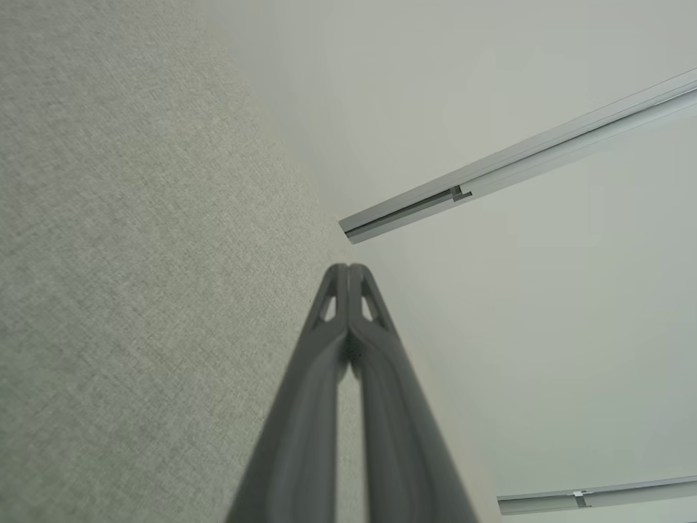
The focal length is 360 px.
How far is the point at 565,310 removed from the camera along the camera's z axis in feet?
2.513

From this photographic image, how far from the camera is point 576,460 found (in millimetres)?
1026

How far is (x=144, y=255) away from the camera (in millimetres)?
178

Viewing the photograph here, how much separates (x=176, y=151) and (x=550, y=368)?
0.932 m

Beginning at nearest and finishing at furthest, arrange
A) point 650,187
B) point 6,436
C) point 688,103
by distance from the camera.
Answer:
point 6,436 → point 688,103 → point 650,187

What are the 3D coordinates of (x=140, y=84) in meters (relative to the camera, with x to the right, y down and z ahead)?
(-0.130, -0.110, 0.218)

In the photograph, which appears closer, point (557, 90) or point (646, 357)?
point (557, 90)

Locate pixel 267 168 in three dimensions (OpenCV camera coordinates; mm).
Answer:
(-72, -83, 318)

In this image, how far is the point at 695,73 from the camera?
0.494 m

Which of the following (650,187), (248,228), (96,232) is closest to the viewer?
(96,232)

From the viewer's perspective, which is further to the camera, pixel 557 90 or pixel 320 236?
pixel 557 90

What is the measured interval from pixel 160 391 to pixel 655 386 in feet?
3.573

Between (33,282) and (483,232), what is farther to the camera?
(483,232)

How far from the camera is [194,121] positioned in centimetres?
25.0

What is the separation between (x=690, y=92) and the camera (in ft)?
1.697

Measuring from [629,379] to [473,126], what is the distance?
0.729 meters

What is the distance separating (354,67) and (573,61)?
34.3cm

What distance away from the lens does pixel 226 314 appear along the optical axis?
0.211 meters

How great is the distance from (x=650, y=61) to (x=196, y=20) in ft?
2.067

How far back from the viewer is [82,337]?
0.143m

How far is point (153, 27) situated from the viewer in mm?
252

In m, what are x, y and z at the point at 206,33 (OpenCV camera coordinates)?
(-0.130, -0.210, 0.319)

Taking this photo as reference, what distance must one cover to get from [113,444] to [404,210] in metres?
0.644
